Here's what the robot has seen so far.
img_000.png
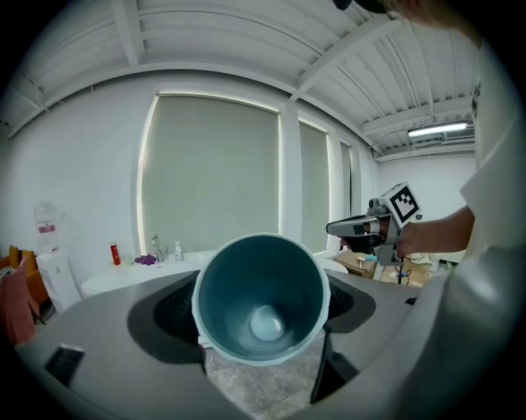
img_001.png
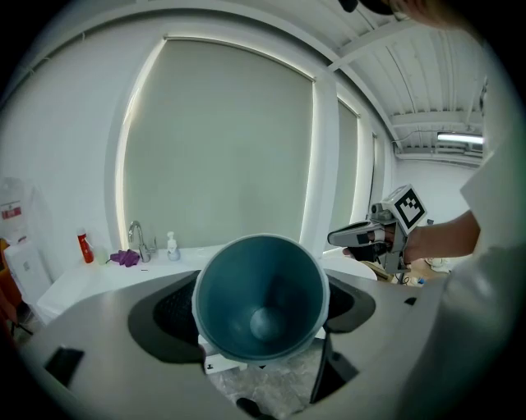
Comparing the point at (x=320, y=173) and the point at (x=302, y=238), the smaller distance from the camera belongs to the point at (x=320, y=173).
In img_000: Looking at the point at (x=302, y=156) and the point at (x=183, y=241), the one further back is the point at (x=302, y=156).
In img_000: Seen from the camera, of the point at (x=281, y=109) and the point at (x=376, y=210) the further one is the point at (x=281, y=109).
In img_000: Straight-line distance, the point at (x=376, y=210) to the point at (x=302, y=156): 167.8 cm.
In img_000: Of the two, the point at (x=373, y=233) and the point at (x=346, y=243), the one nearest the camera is the point at (x=373, y=233).
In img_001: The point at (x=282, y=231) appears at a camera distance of 117.4 cm.
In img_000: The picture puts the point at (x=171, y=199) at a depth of 105.8 cm.
